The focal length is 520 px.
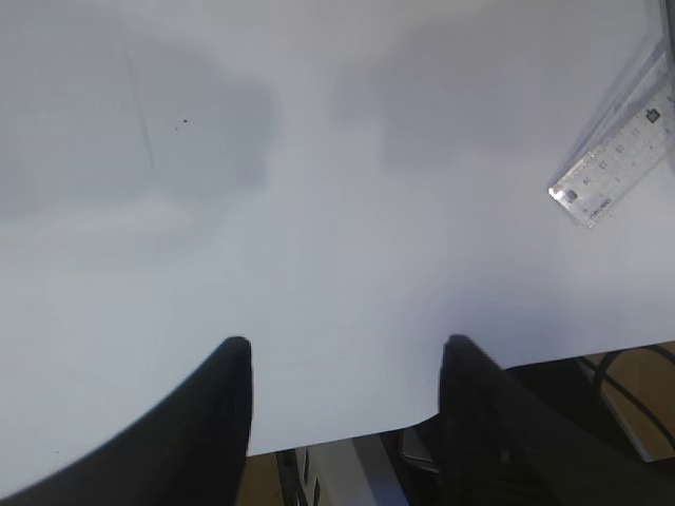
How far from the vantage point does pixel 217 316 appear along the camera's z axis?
0.756 feet

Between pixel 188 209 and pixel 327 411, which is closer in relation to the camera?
pixel 188 209

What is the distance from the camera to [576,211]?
24.9 centimetres

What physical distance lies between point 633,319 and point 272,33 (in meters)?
0.227

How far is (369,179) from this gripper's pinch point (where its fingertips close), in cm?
12.4

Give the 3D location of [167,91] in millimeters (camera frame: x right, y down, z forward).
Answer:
(-67, -57, 206)

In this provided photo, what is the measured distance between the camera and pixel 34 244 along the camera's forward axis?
0.690ft

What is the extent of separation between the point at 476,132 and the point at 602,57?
2.58 inches

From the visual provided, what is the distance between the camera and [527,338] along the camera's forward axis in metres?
0.262

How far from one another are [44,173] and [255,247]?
8.7 cm

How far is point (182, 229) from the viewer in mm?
219

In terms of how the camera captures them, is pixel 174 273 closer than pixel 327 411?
Yes

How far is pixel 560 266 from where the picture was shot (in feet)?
0.836

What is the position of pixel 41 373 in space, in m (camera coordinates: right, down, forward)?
(-0.125, 0.058, 0.222)

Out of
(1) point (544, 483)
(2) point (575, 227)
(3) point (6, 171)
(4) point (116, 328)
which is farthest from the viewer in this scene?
(2) point (575, 227)

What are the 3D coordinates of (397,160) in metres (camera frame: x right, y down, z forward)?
(0.026, -0.033, 0.228)

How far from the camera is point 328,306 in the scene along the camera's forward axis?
9.39 inches

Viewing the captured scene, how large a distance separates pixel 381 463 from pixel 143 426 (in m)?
0.233

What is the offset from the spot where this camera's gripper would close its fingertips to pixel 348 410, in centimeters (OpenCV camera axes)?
(0.3, 5.0, 13.3)

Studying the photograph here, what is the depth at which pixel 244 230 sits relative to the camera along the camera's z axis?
0.733 feet

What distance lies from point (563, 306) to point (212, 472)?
0.715 ft

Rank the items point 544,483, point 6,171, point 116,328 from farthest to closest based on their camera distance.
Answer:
1. point 116,328
2. point 6,171
3. point 544,483

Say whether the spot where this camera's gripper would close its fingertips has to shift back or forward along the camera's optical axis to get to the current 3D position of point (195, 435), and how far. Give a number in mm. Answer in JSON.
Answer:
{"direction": "back", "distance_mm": 40}

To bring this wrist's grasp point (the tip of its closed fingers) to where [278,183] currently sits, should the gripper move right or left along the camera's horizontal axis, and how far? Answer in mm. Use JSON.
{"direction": "left", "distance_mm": 28}

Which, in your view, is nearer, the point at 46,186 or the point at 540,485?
the point at 540,485

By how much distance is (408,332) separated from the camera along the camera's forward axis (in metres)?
0.249

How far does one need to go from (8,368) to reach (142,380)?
5.4cm
